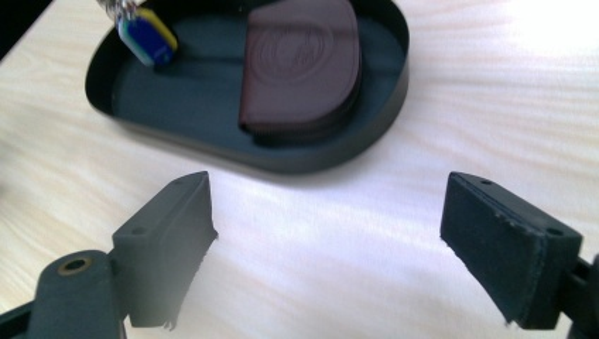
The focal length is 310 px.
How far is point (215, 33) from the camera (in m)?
0.296
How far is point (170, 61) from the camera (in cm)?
30.1
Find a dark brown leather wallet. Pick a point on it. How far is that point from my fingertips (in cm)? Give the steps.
Where the fingertips would meet: at (323, 192), depth ≈ 11.2 cm
Dark brown leather wallet: at (300, 64), depth ≈ 20.7 cm
Ahead = object depth - fingertip depth = 20.7 - 11.2 = 9.5 cm
Right of the fingertips ≈ -0.8 cm
Down from the fingertips ≈ -8.0 cm
Straight-line distance = √(ahead² + right² + down²) = √(9.5² + (-0.8)² + (-8.0)²) = 12.4 cm
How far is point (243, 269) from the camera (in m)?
0.191
